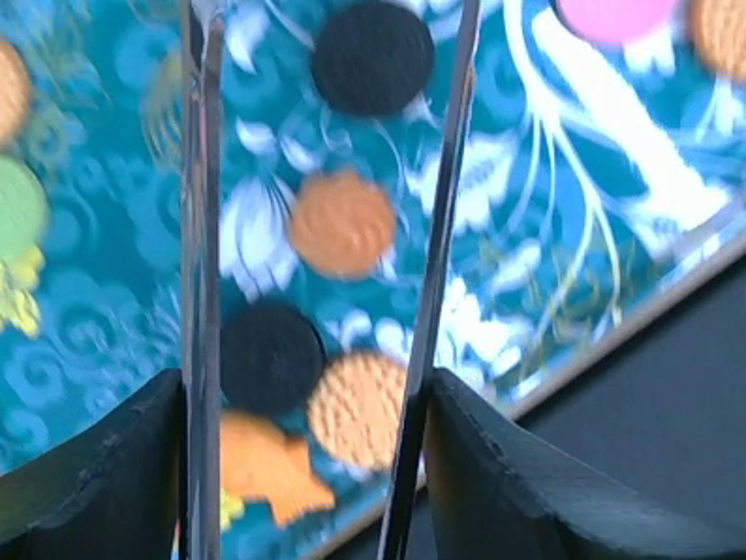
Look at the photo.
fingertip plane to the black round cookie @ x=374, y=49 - 16.6 cm
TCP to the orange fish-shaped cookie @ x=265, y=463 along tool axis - 5.8 cm
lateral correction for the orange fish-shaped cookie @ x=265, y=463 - Left
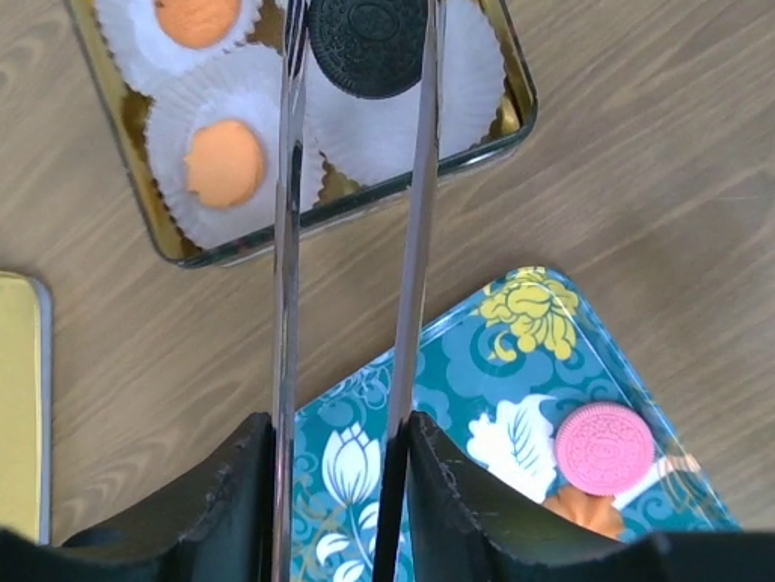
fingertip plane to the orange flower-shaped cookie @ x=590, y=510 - 4.0 cm
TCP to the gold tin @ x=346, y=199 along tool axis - 12.6 cm
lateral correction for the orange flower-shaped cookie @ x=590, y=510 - Right
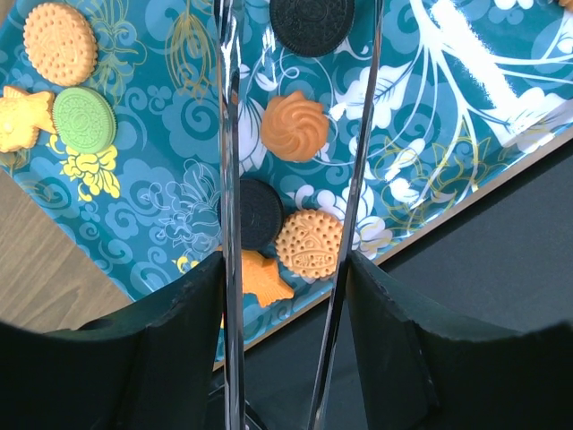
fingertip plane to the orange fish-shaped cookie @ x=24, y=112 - 12.5 cm
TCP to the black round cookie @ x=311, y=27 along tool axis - 11.8 cm
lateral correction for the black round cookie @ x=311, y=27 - Right
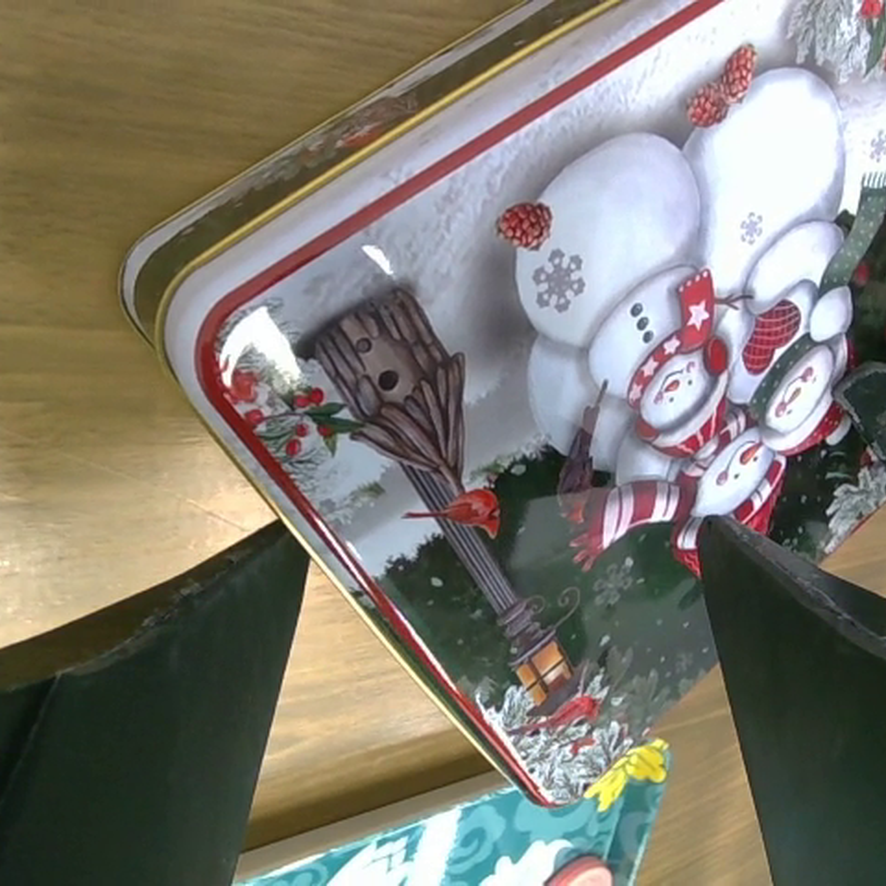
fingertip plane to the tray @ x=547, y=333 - 1.6 cm
